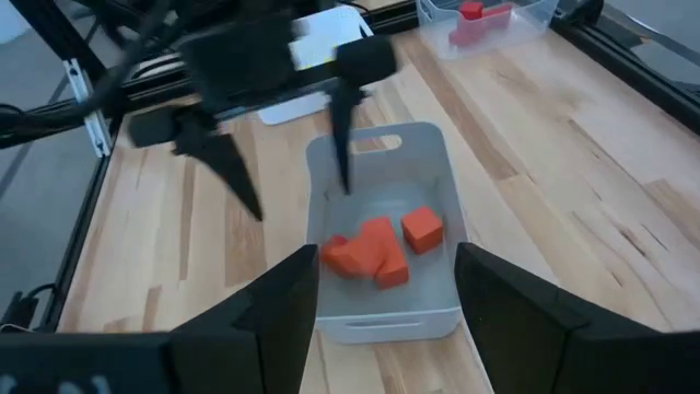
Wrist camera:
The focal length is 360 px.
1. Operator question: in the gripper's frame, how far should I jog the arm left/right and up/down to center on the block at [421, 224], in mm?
Right: 52 millimetres / down: 84 millimetres.
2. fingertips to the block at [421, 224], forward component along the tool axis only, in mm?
208 millimetres.
